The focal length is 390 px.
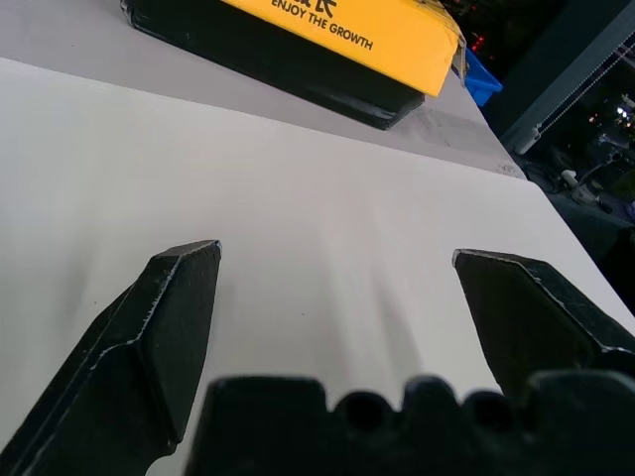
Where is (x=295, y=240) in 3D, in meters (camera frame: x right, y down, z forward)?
(-0.007, 0.001, 0.153)

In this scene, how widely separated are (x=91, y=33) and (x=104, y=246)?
0.127 meters

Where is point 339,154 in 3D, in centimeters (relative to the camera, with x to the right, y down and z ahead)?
(1.5, -4.6, 21.7)

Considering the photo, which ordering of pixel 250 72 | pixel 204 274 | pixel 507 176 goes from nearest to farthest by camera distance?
pixel 204 274 → pixel 250 72 → pixel 507 176

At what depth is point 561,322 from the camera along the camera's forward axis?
0.213ft

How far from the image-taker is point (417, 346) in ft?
0.465

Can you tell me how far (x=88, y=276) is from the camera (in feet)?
0.363

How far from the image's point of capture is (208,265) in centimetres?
9.3

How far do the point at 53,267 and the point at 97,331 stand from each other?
0.203 ft

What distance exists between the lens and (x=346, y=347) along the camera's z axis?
129 mm

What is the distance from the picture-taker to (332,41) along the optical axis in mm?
200

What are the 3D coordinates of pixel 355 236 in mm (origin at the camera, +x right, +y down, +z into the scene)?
(18, 0, 169)

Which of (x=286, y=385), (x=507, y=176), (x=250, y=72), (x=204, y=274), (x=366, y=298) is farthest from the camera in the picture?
(x=507, y=176)

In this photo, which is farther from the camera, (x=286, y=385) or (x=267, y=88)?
(x=267, y=88)

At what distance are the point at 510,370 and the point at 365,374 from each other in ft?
0.183

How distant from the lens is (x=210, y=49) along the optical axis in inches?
7.96

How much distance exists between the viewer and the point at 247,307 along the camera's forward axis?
4.81 inches

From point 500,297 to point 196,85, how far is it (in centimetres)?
17.6

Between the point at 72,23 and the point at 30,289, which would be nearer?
the point at 30,289

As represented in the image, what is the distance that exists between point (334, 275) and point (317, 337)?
1.19 inches

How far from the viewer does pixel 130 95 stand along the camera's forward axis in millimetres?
172
